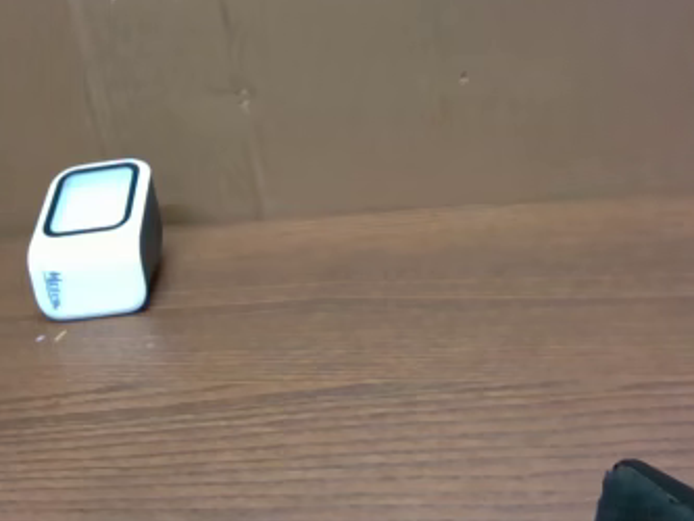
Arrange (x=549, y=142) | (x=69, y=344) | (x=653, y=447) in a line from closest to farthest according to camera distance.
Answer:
(x=653, y=447), (x=69, y=344), (x=549, y=142)

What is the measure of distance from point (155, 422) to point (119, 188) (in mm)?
219

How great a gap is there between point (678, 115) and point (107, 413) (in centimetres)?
50.0

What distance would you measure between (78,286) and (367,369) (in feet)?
0.771

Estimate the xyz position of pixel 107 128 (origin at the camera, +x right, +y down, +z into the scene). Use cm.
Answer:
(-23.3, -12.9, 63.4)

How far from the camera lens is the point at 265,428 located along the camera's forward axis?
0.386 m

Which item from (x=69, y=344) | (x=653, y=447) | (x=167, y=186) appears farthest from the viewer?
(x=167, y=186)

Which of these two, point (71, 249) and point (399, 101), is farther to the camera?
point (399, 101)

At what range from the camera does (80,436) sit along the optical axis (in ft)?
1.286

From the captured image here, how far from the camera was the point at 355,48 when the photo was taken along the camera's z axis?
1.889ft

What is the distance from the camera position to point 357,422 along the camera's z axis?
38.6 centimetres

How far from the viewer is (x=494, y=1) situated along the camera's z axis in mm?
549

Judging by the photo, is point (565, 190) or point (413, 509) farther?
point (565, 190)

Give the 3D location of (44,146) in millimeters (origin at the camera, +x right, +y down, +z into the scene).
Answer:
(-306, -115, 652)

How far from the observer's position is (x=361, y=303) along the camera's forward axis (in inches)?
19.68

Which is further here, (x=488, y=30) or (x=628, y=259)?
(x=488, y=30)

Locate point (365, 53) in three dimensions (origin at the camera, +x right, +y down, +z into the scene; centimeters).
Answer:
(1.5, -17.7, 57.7)

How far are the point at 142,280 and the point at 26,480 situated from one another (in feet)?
0.596

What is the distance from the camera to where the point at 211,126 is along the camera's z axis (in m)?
0.621

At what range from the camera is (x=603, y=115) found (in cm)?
58.4

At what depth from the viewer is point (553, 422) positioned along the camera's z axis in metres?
0.371

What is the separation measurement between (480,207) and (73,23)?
407 mm

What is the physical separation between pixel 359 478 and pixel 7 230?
0.541 m
